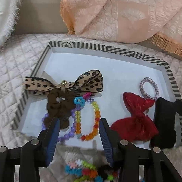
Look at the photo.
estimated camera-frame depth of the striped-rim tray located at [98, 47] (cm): 26.7
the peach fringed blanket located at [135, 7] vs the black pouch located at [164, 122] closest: black pouch
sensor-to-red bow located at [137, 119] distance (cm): 18.6
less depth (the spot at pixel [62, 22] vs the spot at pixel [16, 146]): spot at pixel [16, 146]
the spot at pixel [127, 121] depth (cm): 18.5
